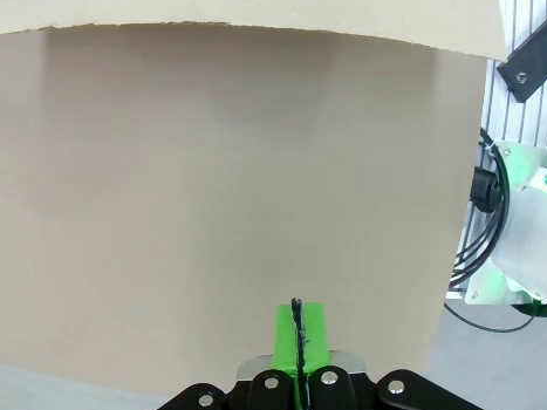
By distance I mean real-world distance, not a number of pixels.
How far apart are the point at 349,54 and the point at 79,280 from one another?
1.135 ft

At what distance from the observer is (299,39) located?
0.35 m

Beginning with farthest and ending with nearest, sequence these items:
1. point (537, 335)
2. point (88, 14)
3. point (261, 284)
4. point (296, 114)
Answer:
point (537, 335) > point (261, 284) > point (296, 114) > point (88, 14)

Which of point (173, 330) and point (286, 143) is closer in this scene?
point (286, 143)

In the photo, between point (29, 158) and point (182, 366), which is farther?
point (182, 366)

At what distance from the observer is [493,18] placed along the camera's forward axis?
0.721ft

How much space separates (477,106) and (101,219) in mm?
380

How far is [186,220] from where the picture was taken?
0.39 m

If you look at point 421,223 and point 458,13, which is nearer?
point 458,13

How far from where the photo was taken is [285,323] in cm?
13.4

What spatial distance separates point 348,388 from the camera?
0.334ft

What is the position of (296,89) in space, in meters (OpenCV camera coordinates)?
(0.021, -0.101, 0.362)

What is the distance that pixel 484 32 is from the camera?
219 millimetres

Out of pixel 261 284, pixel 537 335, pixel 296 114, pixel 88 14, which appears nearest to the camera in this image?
pixel 88 14

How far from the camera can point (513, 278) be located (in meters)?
0.51

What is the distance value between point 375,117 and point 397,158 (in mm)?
44

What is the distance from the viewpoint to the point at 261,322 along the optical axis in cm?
42.2

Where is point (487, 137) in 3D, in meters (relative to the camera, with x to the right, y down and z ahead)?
(0.282, -0.088, 0.506)

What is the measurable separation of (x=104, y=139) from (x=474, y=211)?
1.508 ft

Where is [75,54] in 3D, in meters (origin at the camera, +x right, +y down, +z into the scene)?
(-0.182, -0.140, 0.346)

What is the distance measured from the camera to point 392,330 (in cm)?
43.0

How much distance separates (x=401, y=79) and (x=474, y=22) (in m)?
0.14

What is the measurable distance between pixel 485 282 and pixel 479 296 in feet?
0.07
